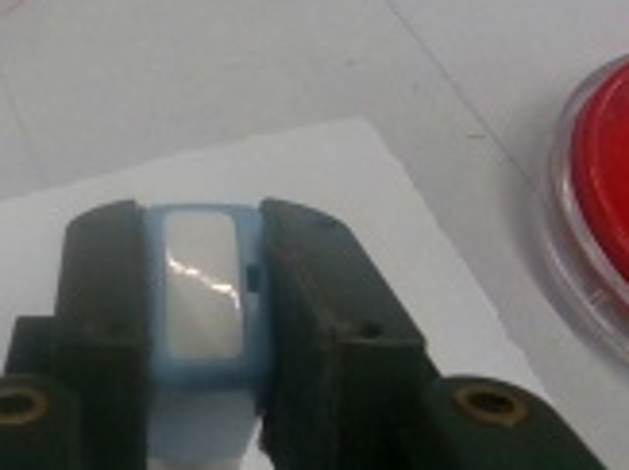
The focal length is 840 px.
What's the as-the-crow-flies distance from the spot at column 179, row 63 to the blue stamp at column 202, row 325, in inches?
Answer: 4.2 inches
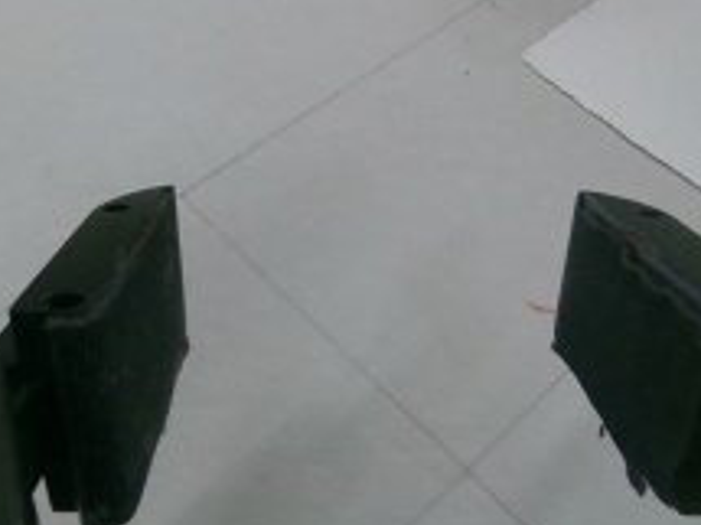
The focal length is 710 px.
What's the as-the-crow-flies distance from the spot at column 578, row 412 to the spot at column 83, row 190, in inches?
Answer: 4.9 inches
